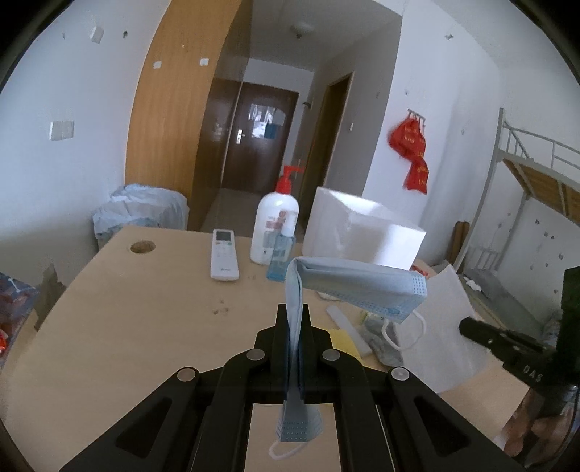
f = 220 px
Of the sheet at column 442, row 327 and the folded blue face mask at column 355, row 287, nearest the camera position is the folded blue face mask.
Relative to the camera, the wooden table at column 127, row 327 sits at a depth of 23cm.
The range from the camera to point column 451, row 179 is 172cm.
Looking through the camera, point column 290, row 106 is about 336cm away.
Point column 344, row 224 is at a depth of 33cm.
The front-to-back separation from point column 128, row 243 back to point column 454, row 199 is 144cm.
